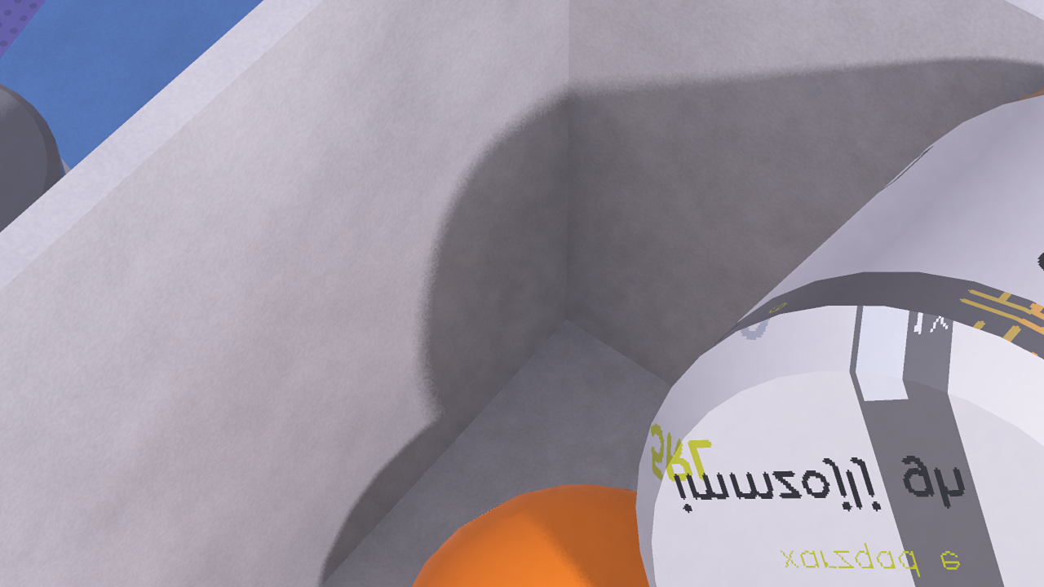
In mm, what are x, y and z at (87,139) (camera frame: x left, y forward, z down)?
(111, 543, -40)

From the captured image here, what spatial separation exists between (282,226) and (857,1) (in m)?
0.105

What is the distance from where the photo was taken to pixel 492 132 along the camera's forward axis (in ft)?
1.363

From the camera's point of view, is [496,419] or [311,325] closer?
[311,325]

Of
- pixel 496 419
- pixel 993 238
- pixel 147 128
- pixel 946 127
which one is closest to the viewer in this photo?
pixel 993 238

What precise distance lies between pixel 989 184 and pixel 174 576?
7.34 inches

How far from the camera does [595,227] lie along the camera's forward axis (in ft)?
1.528

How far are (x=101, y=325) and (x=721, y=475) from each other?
0.363 ft

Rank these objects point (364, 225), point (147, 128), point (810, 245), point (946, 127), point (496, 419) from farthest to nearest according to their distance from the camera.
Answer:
point (496, 419)
point (810, 245)
point (364, 225)
point (946, 127)
point (147, 128)

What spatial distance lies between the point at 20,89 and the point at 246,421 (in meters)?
0.194

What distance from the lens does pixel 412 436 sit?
1.518 feet

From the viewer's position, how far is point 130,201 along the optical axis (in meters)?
0.322

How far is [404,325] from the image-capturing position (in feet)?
1.406

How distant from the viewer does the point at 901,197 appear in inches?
11.59

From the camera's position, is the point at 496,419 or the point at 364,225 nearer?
the point at 364,225

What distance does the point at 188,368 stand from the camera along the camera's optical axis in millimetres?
364

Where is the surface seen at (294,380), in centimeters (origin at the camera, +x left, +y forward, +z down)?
(4.3, 40.0, 1.6)

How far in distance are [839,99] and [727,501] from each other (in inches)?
4.88

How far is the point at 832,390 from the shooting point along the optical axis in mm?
259

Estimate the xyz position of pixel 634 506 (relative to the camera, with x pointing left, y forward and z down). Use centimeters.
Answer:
(-2.1, 38.9, 3.9)

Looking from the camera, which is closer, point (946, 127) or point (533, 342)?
point (946, 127)

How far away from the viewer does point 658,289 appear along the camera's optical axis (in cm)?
46.6

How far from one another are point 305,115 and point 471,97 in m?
0.055
